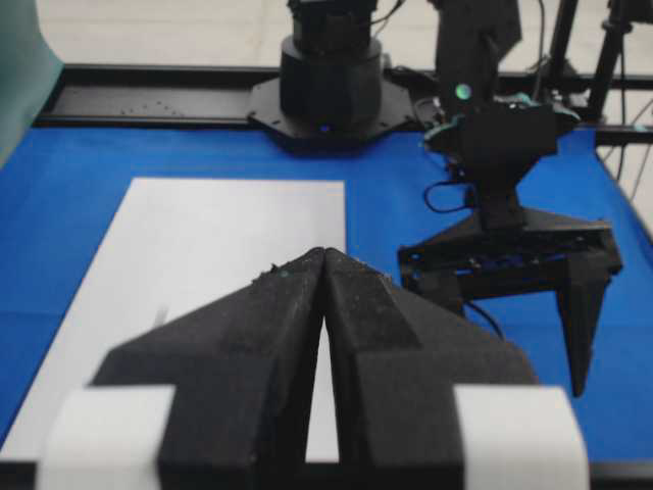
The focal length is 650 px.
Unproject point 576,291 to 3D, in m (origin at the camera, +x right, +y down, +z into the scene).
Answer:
(0.145, 0.028, 0.359)

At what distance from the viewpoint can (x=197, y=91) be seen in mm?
873

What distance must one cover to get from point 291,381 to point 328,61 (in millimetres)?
682

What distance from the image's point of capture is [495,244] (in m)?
0.384

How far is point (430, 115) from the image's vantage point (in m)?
0.814

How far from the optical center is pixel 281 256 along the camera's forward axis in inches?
22.58

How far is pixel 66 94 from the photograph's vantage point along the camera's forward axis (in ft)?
2.806

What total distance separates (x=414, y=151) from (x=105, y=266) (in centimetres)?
36.8

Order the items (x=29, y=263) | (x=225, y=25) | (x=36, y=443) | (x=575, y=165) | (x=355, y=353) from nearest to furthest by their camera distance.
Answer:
(x=355, y=353)
(x=36, y=443)
(x=29, y=263)
(x=575, y=165)
(x=225, y=25)

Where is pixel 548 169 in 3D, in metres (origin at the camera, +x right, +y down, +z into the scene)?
(0.260, -0.079, 0.721)

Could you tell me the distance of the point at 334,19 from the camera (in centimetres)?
70.0

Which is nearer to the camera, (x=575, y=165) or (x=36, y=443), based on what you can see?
(x=36, y=443)

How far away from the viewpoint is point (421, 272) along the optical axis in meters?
0.384

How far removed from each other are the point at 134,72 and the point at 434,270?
2.134 ft

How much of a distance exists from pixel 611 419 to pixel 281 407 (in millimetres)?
444

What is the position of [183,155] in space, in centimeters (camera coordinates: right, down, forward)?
(-14.8, -9.6, 73.0)

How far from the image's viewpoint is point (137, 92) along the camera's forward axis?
0.864m

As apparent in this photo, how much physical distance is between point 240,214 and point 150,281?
121 mm

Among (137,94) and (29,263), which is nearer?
(29,263)

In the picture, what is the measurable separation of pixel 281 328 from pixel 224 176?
638 millimetres

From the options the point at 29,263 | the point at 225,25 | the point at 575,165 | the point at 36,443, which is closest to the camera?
the point at 36,443

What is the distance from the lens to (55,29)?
9.692 ft

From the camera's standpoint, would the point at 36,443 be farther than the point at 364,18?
No
